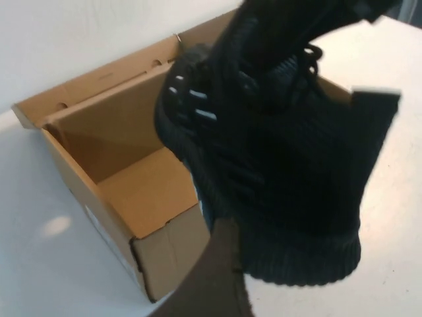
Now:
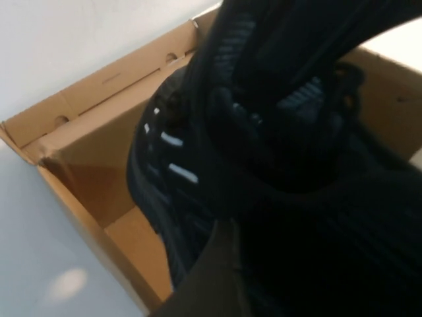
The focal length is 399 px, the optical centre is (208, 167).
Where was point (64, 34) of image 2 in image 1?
[70, 38]
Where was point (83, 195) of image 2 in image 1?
[74, 157]
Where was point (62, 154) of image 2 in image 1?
[60, 123]
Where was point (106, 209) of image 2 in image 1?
[91, 173]
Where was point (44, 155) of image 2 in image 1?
[47, 122]
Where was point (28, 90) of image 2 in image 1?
[37, 81]
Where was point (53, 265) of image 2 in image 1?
[46, 212]
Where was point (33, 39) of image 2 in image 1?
[45, 40]
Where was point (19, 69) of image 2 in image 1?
[31, 63]
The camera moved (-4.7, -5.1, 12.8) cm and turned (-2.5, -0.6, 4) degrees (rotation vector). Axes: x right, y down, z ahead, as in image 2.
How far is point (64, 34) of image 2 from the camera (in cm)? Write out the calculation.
In image 1: (70, 38)
Lens distortion: small
Corrected for the turn = (70, 38) rotated by (2.5, 0.6, -4) degrees = (63, 29)
Shift in y = 29 − 34 = -5 px, too small to triangulate
Estimated depth ≈ 58.9 cm
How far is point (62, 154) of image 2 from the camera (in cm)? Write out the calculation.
In image 1: (60, 123)
Lens distortion: small
Corrected for the turn = (60, 123) rotated by (2.5, 0.6, -4) degrees = (61, 116)
Shift in y = 116 − 154 = -38 px
Pixels from centre = 116 − 167 = -51 px
Depth = (focal length × move down − pixels from centre × move ahead) ÷ shift = (399 × (-5.1) − (-51) × 12.8) ÷ (-38) = (-2034.9 − (-652.8)) ÷ (-38) = -1382.1 ÷ (-38) = 36.4 cm
